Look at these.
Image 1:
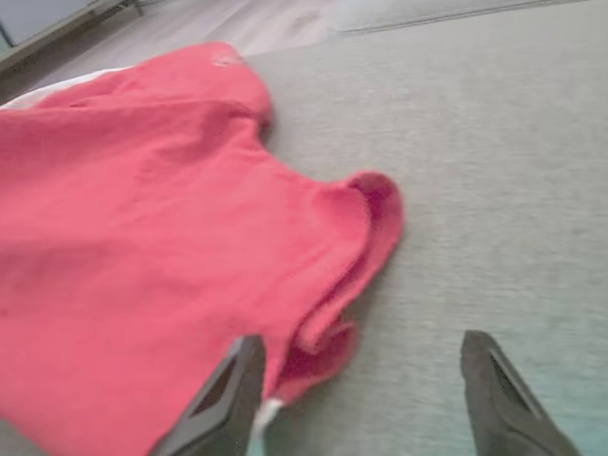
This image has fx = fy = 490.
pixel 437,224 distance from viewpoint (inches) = 6.4
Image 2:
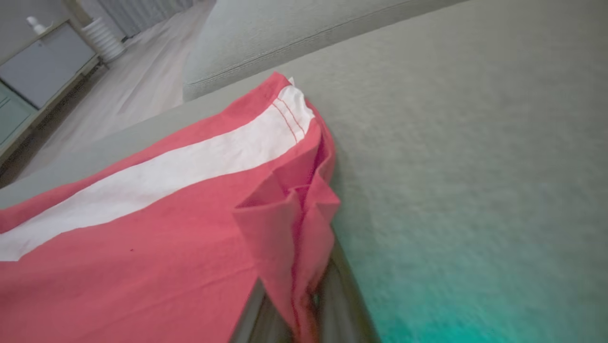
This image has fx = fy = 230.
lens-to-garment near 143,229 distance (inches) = 4.8
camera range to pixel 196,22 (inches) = 84.6
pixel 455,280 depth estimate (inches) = 3.0
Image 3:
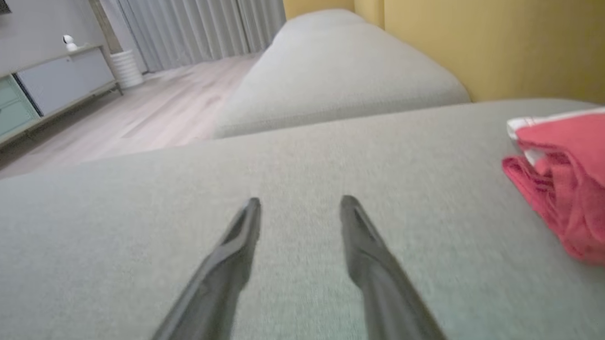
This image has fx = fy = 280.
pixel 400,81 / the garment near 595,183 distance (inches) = 18.8
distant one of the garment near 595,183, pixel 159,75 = pixel 159,75
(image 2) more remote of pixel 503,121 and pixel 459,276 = pixel 503,121
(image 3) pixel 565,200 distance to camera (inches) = 6.1
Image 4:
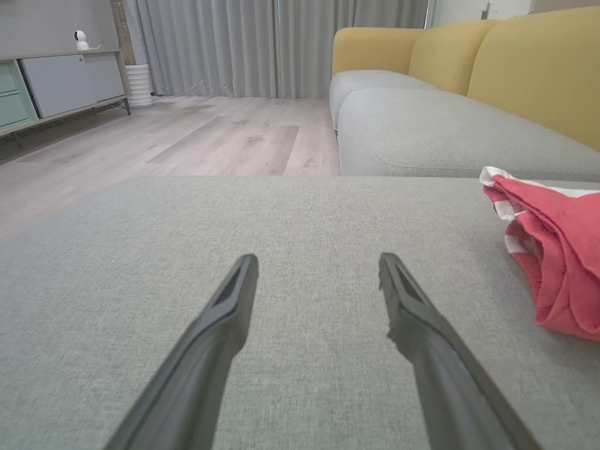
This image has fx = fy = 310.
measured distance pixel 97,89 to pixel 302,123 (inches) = 58.5
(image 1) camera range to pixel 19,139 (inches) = 9.7
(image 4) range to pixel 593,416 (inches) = 5.3
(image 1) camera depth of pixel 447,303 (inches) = 5.4
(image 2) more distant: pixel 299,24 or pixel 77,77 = pixel 77,77
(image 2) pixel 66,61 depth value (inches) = 72.9
